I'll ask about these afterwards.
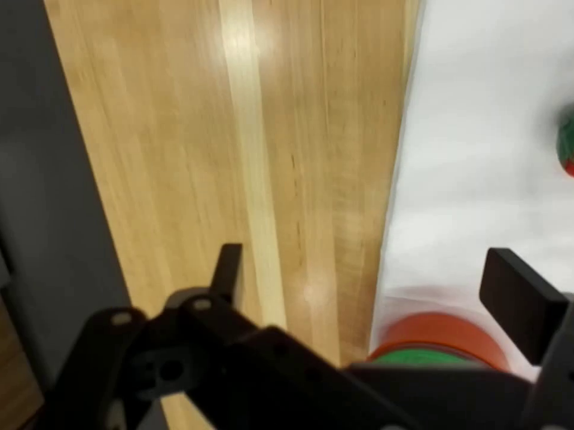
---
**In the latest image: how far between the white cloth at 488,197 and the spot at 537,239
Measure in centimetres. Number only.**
4.3

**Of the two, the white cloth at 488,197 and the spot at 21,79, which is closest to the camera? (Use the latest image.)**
white cloth at 488,197

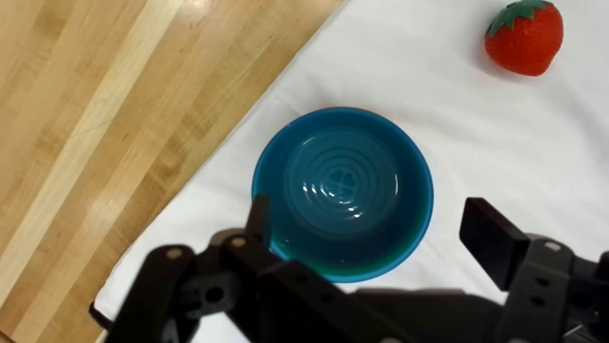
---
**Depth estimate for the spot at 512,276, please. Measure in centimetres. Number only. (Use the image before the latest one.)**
14.1

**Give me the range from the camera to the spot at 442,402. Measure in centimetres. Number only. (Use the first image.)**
8.5

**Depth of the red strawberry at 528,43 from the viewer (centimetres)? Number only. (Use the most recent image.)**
22.9

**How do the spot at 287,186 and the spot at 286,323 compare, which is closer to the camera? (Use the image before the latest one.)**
spot at 287,186

